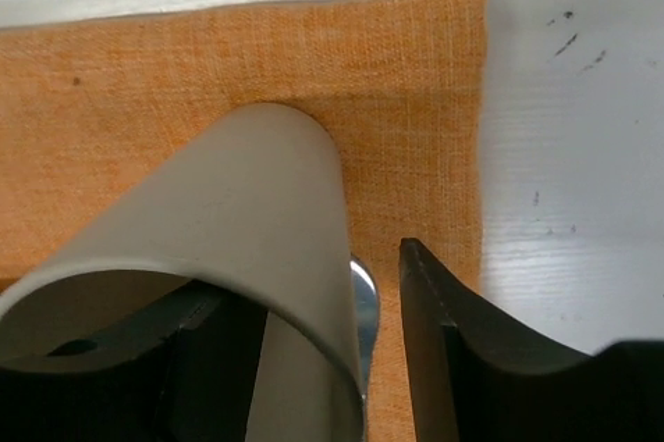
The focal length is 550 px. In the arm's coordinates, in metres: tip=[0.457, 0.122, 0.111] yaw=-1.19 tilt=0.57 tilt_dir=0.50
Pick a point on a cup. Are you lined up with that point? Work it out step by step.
Cup: pixel (233, 227)
Where the gripper would land: (333, 249)
Error right in the image ≈ -0.019 m
Error up in the image ≈ 0.016 m
Image right, in the arm's axes = (cos(yaw), sin(yaw)) = (cos(-1.19), sin(-1.19)) = (0.372, -0.928)
Image up, in the arm's axes = (-sin(yaw), cos(yaw)) = (0.928, 0.372)
Move = error right × image right + error up × image up = -0.019 × (0.372, -0.928) + 0.016 × (0.928, 0.372) = (0.008, 0.024) m
Goal = tip + move = (0.457, 0.122) + (0.008, 0.024) = (0.465, 0.146) m
Distance to move = √(0.008² + 0.024²) = 0.025 m
Lined up (within 0.02 m)? 0.025 ≥ 0.02, so no
